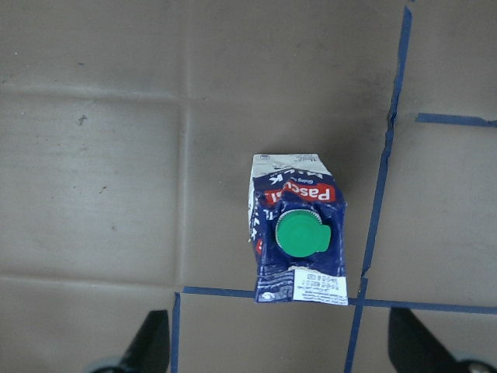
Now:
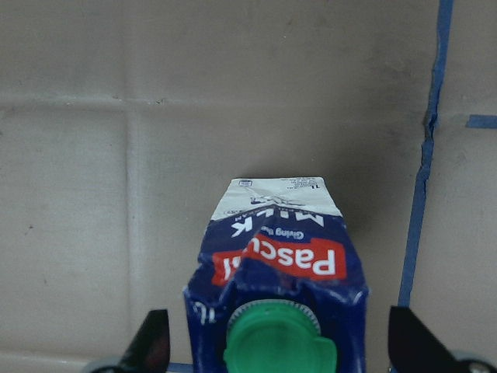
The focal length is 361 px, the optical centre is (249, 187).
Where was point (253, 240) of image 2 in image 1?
[287, 183]
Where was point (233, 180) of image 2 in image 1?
[255, 155]
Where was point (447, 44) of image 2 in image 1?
[404, 65]
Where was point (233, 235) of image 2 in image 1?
[271, 183]
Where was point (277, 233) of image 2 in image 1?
[299, 180]
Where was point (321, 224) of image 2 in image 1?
[321, 177]
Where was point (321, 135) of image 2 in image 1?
[317, 125]
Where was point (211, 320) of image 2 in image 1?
[270, 218]
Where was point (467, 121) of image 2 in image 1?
[416, 117]
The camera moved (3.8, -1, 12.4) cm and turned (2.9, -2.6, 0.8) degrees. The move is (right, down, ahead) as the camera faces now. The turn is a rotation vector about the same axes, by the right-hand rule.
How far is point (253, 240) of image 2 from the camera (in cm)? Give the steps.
Same point in image 1: (287, 183)
Lens distortion: small
Corrected for the turn = (287, 183) rotated by (-2.9, 2.6, -0.8) degrees = (304, 201)
Disparity in x = 304 - 253 = 51 px
Pixels from centre = 304 - 249 = 55 px
Depth = (focal length × move right - pixels from centre × move ahead) / disparity = (361 × 3.8 - 55 × 12.4) / 51 = (1371.8 - 682) / 51 = 689.8 / 51 = 13.5 cm
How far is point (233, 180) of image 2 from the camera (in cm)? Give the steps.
Same point in image 1: (255, 155)
Lens distortion: small
Corrected for the turn = (255, 155) rotated by (-2.9, 2.6, -0.8) degrees = (271, 173)
Disparity in x = 271 - 233 = 38 px
Pixels from centre = 271 - 249 = 22 px
Depth = (focal length × move right - pixels from centre × move ahead) / disparity = (361 × 3.8 - 22 × 12.4) / 38 = (1371.8 - 272.8) / 38 = 1099 / 38 = 28.9 cm
